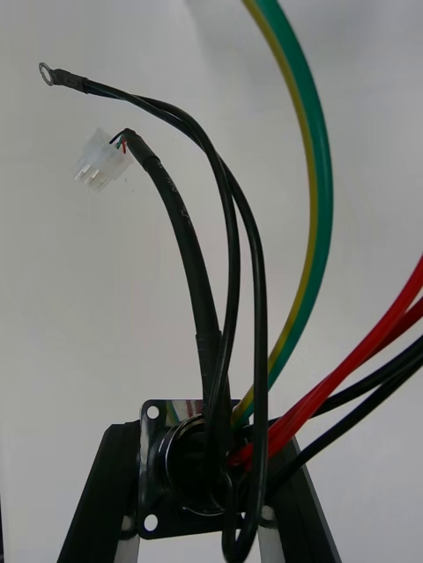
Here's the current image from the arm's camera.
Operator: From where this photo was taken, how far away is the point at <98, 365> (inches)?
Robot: around 13.4 in
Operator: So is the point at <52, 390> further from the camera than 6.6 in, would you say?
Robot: yep
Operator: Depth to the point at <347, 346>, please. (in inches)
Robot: around 12.0 in
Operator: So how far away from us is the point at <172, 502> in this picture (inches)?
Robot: around 3.5 in
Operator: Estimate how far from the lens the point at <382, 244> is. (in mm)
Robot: around 307 mm
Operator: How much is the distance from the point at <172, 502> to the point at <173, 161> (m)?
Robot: around 0.314 m
